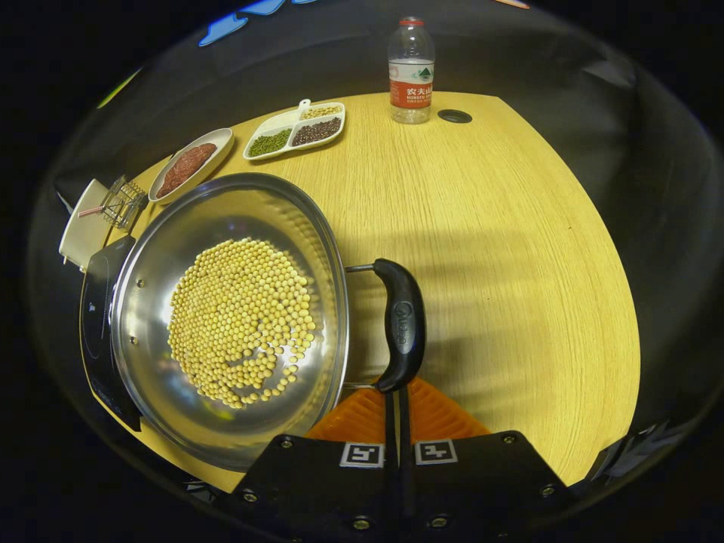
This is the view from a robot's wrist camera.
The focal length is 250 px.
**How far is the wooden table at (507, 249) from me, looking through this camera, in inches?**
Looks like 7.3 inches.

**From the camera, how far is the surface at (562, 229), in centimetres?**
18.3 centimetres or so.

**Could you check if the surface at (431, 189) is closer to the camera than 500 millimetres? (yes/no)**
Yes

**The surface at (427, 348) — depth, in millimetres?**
163 millimetres or so.

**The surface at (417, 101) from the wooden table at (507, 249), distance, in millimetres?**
They're about 259 millimetres apart.

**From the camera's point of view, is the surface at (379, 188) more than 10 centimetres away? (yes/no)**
Yes

